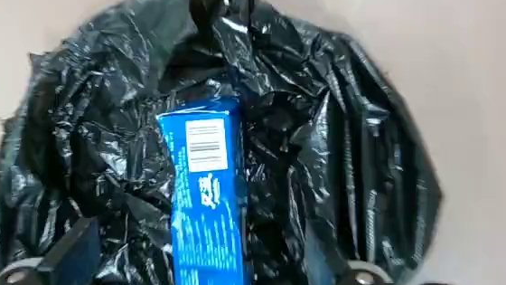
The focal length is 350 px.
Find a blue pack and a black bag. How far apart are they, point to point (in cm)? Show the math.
Blue pack: pixel (201, 132), depth ≈ 23.6 cm
Black bag: pixel (341, 174), depth ≈ 23.3 cm
Offset across the image ≈ 9.7 cm
Depth offset = 23.6 − 23.3 = 0.3 cm
Straight-line distance = √(offset across the image² + depth offset²) = √(9.7² + 0.3²) = 9.7 cm
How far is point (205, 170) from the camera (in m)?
0.238
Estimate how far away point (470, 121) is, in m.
0.241
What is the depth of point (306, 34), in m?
0.236
